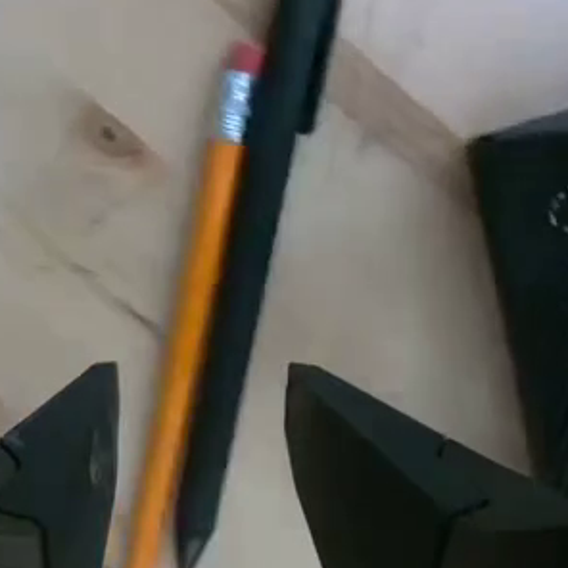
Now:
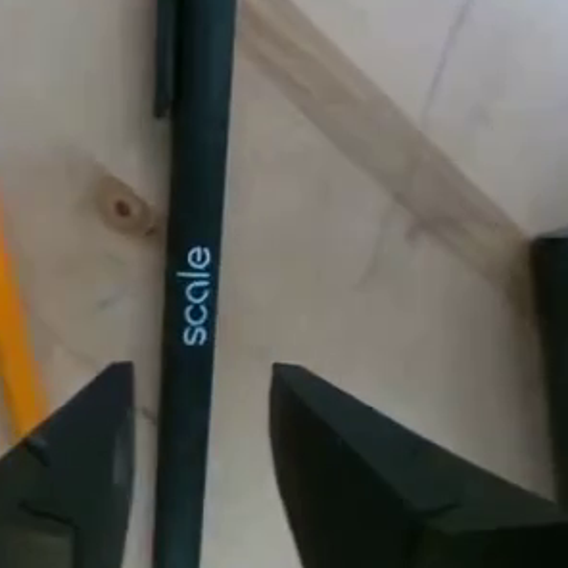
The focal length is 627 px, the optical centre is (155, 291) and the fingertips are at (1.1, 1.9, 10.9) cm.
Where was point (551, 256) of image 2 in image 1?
[484, 151]
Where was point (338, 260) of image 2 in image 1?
[300, 170]
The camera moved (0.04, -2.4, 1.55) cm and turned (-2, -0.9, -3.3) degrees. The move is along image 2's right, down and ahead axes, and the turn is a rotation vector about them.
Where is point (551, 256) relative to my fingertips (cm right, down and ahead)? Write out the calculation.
In image 1: (484, 151)
Lens distortion: small
Without the rotation = (484, 151) rotated by (2, 0.9, 3.3) degrees = (508, 146)
Disparity in y = 146 - 256 = -110 px
Pixels from centre = 146 - 291 = -145 px
Depth = (focal length * move down - pixels from centre * move ahead) / disparity = (627 * (-2.4) - (-145) * 1.55) / (-110) = (-1504.8 - (-224.75)) / (-110) = -1280.05 / (-110) = 11.6 cm
Right of the camera = (x - centre x) * depth / focal length = (551 - 155) * 11.6 / 627 = 7.3 cm
Down from the camera = (y - centre y) * depth / focal length = (256 - 291) * 11.6 / 627 = -0.6 cm
Offset = (right, down, depth) - fingertips = (7.3, -0.6, 11.6) - (1.1, 1.9, 10.9) = (6.2, -2.5, 0.7) cm
Between the fingers? no
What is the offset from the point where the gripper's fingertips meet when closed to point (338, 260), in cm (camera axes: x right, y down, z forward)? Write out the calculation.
In image 1: (300, 170)
Lens distortion: small
Without the rotation = (300, 170) rotated by (2, 0.9, 3.3) degrees = (319, 156)
Disparity in y = 156 - 260 = -104 px
Pixels from centre = 156 - 291 = -135 px
Depth = (focal length * move down - pixels from centre * move ahead) / disparity = (627 * (-2.4) - (-135) * 1.55) / (-104) = (-1504.8 - (-209.25)) / (-104) = -1295.55 / (-104) = 12.5 cm
Right of the camera = (x - centre x) * depth / focal length = (338 - 155) * 12.5 / 627 = 3.6 cm
Down from the camera = (y - centre y) * depth / focal length = (260 - 291) * 12.5 / 627 = -0.6 cm
Offset = (right, down, depth) - fingertips = (3.6, -0.6, 12.5) - (1.1, 1.9, 10.9) = (2.5, -2.5, 1.6) cm
Between the fingers? no
